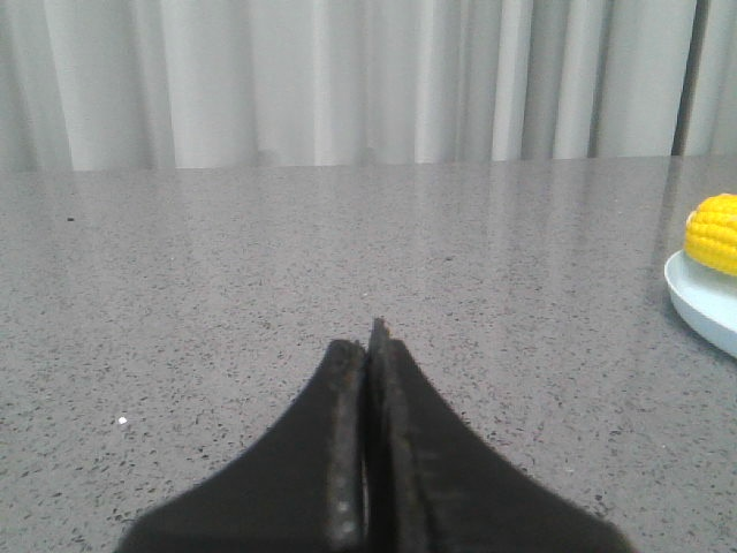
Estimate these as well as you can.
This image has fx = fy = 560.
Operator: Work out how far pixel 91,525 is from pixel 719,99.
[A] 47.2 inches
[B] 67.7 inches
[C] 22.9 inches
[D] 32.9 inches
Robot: [D]
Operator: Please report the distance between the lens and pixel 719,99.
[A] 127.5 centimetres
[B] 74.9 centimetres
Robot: [B]
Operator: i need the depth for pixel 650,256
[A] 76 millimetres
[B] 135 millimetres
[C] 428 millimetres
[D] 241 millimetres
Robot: [C]
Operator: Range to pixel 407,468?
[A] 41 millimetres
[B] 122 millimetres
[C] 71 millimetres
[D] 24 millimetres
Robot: [C]
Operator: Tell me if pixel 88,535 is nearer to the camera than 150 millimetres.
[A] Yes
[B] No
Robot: [B]
